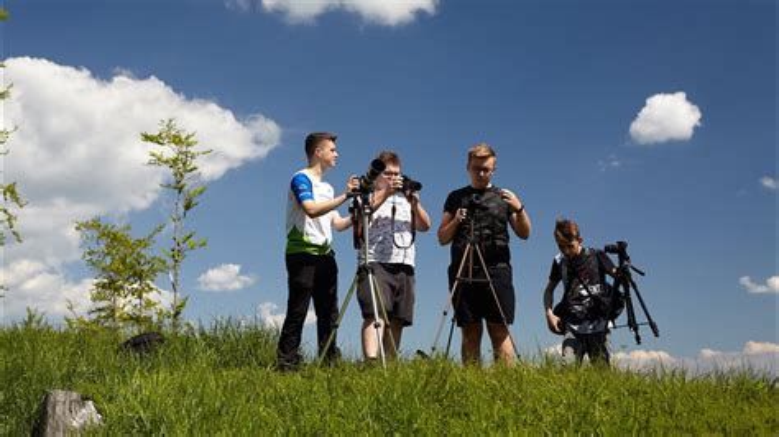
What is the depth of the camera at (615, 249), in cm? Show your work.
Opposite edges: (604, 245), (626, 248)
Physical span ≈ 25.5 cm
Apparent span = sqrt((626 - 604)^2 + (248 - 245)^2) = 22 px
Focal length ≈ 740 px
Distance from the camera = focal length * physical span / apparent span = 740 * 25.5 / 22 = 857.7 cm
